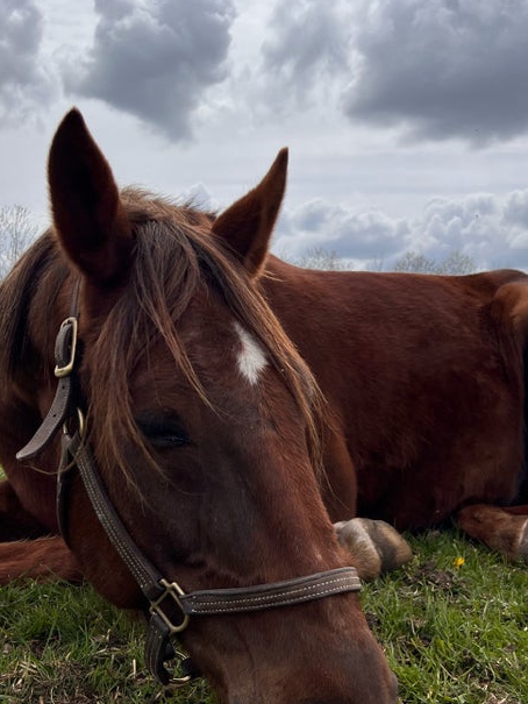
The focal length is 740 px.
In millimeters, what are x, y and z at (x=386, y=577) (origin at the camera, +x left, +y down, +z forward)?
(-611, 1122, 3599)

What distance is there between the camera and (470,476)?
4.44 meters

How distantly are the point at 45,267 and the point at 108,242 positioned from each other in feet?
2.72

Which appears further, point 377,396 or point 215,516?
point 377,396

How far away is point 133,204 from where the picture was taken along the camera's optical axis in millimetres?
2905

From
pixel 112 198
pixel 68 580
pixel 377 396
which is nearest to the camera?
pixel 112 198

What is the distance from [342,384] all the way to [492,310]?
1447 mm

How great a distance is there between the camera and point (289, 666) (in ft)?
6.23

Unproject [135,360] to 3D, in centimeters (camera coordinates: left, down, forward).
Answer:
(39, 3, 227)

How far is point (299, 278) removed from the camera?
4523 millimetres

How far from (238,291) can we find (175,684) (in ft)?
4.64

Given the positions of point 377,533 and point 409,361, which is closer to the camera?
point 377,533

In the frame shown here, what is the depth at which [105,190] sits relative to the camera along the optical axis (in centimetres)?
247

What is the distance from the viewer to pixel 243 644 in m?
2.03

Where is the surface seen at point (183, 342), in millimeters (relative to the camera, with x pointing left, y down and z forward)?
(243, -26, 2265)

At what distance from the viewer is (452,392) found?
4437mm

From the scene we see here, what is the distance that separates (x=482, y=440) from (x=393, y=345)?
81cm

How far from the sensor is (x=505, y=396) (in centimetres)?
461

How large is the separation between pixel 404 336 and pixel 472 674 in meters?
2.25

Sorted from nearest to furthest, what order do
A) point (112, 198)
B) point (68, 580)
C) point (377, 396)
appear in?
point (112, 198), point (68, 580), point (377, 396)

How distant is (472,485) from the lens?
4.46 metres

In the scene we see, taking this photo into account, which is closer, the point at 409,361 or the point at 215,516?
the point at 215,516

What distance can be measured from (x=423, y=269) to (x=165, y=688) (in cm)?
4069
